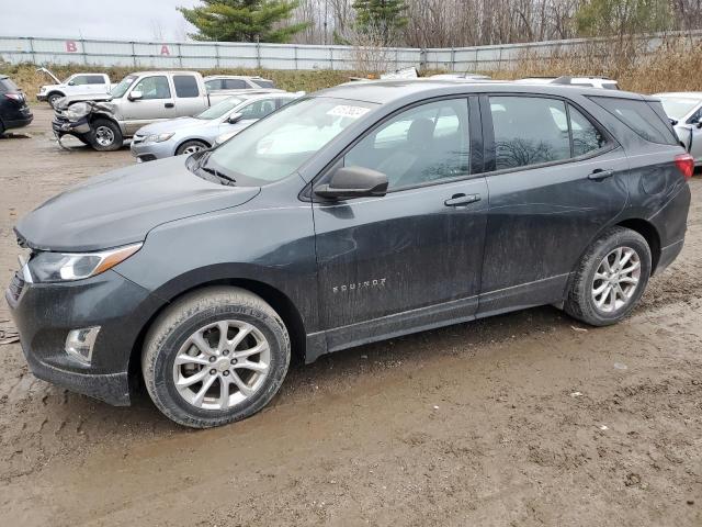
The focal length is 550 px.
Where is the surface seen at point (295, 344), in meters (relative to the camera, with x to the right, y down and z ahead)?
(-0.32, 0.46, 3.16)

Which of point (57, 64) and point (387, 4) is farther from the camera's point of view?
point (387, 4)

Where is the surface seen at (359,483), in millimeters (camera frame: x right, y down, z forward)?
(38, 1012, 2527)

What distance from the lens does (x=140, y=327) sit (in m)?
2.63

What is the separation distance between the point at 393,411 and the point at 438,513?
2.51ft

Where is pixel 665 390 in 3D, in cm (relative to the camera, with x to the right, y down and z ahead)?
(189, 76, 330)

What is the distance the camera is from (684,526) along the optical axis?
2.32 meters

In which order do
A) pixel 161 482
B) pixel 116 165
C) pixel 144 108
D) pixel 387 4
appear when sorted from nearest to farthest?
1. pixel 161 482
2. pixel 116 165
3. pixel 144 108
4. pixel 387 4

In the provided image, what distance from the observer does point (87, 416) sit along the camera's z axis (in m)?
2.99

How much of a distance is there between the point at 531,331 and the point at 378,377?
1.34 metres

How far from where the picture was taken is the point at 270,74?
113ft

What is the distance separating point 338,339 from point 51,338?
4.80 ft

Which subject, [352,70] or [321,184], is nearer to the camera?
[321,184]

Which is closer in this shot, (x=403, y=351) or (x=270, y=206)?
(x=270, y=206)

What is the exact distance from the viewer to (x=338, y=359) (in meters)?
3.62

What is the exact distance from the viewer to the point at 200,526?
2.29 m

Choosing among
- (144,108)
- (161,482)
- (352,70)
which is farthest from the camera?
(352,70)

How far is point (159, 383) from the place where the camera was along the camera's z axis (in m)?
2.72

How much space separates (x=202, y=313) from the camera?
8.86 feet

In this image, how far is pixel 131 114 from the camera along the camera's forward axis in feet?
44.4

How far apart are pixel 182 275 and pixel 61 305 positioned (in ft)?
1.86

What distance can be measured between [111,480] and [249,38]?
4154cm

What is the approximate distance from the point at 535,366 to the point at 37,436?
2.92 metres
